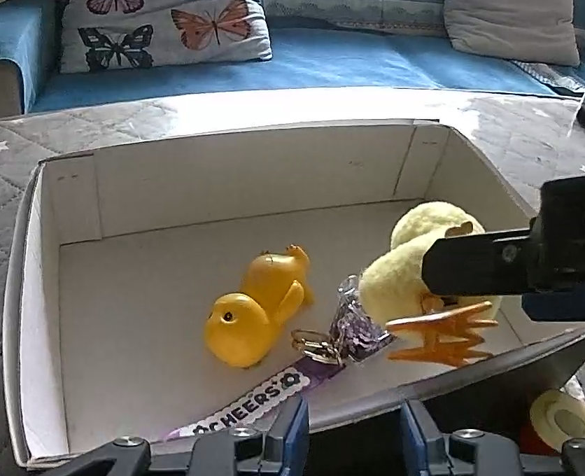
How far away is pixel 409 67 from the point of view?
1521mm

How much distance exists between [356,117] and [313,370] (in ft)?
1.03

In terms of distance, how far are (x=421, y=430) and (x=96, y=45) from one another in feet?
4.76

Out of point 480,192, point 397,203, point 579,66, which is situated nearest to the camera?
point 480,192

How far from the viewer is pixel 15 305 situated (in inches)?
7.91

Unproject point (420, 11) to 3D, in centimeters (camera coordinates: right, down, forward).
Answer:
(46.0, -86.7, 179.7)

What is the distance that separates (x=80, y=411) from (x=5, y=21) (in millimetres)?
1211

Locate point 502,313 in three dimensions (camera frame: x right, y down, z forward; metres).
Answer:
(0.134, 0.047, 0.312)

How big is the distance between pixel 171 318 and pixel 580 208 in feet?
0.78

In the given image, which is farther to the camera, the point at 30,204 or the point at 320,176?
the point at 320,176

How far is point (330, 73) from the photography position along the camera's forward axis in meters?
1.40

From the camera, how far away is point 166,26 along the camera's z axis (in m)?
1.36

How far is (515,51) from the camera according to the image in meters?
1.77

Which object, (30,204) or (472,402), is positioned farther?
(30,204)

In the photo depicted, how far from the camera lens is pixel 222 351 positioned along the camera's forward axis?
0.25m

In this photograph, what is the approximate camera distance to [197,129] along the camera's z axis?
46.0 centimetres

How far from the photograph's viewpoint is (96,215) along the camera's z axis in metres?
0.31
